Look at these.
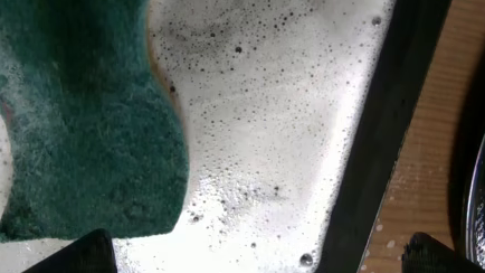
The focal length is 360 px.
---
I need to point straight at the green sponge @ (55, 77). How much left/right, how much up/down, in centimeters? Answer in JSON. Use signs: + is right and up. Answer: {"right_cm": -7.6, "up_cm": 2.8}
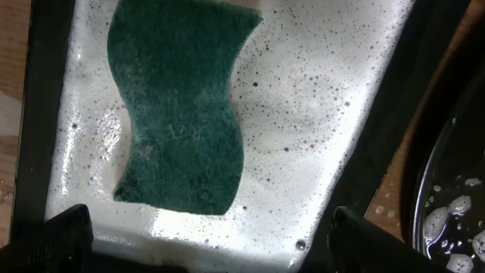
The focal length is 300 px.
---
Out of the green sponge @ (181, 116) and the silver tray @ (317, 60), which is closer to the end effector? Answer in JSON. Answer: {"answer": "green sponge"}
